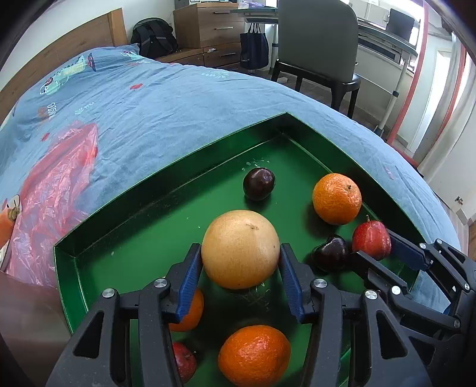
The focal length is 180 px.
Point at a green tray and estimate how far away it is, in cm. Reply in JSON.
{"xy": [125, 220], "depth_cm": 15.4}
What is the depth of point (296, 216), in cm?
15.6
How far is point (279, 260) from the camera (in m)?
0.110
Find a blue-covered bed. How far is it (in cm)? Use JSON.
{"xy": [155, 113], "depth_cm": 25.9}
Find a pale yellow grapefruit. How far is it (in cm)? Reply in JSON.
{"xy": [240, 249], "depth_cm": 9.6}
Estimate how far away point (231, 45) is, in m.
1.139
